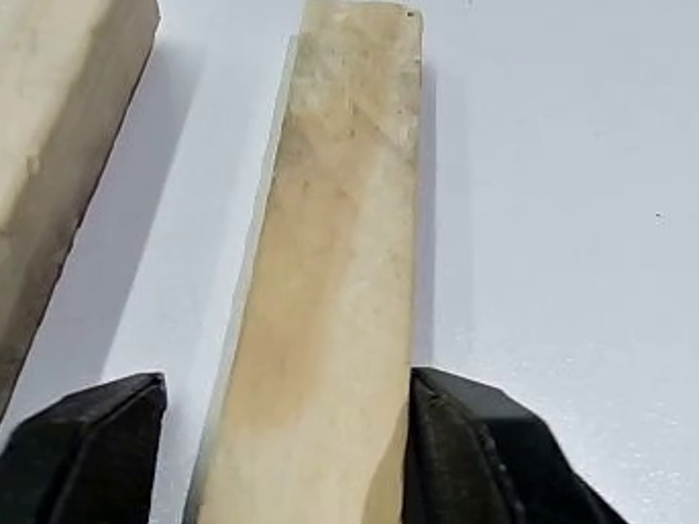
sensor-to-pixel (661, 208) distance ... 14.4 centimetres
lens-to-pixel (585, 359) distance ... 12.0 centimetres
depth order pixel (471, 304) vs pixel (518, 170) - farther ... pixel (518, 170)
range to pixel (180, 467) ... 10.0 centimetres
